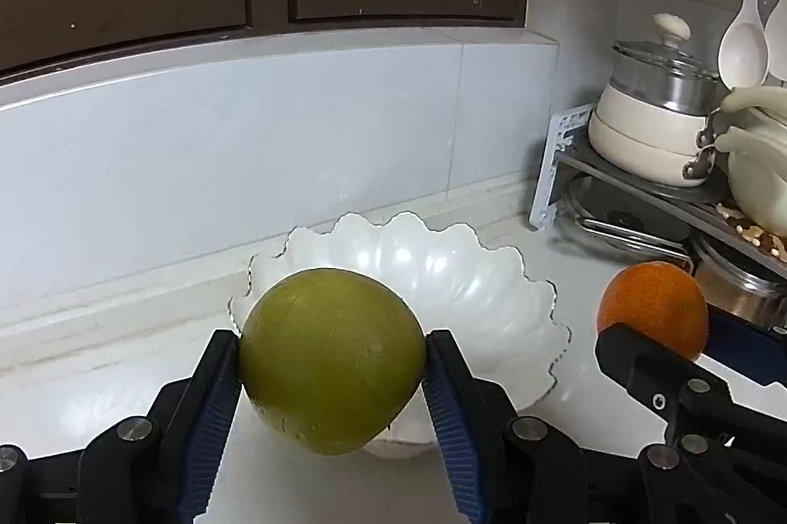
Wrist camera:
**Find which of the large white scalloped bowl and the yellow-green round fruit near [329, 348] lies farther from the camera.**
The large white scalloped bowl

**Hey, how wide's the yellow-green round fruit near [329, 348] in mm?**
43 millimetres

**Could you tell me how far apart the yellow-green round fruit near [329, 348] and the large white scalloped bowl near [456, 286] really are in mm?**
389 millimetres

